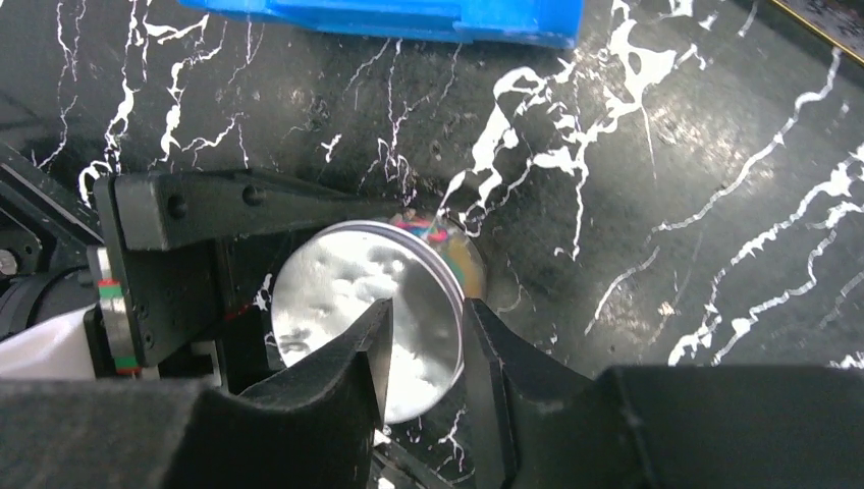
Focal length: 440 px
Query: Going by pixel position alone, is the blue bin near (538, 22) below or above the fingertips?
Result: above
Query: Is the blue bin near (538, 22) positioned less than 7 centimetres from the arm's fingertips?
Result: no
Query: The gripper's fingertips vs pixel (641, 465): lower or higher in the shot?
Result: higher
